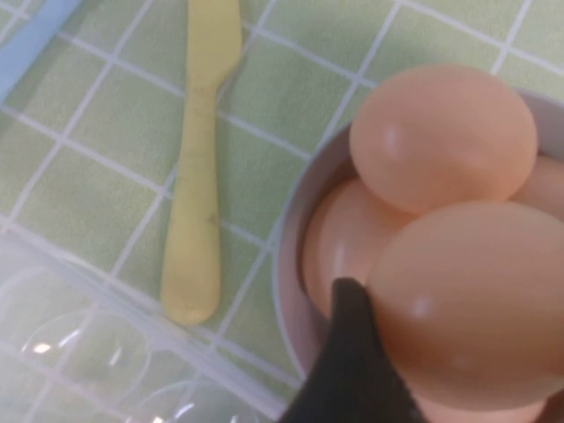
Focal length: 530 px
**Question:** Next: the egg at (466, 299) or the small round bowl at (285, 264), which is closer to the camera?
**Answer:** the egg

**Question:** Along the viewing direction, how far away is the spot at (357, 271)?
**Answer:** 0.158m

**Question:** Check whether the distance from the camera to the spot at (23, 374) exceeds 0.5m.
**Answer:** no

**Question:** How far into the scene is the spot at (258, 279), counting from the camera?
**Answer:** 0.206m

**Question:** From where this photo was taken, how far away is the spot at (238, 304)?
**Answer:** 0.204m

